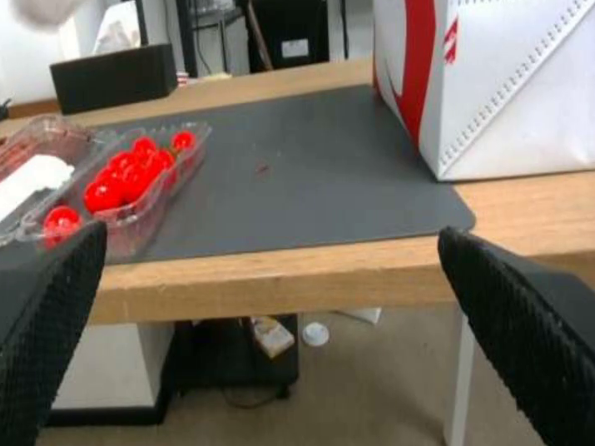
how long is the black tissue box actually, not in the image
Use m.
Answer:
Looks like 0.242 m.
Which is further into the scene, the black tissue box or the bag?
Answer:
My answer is the black tissue box.
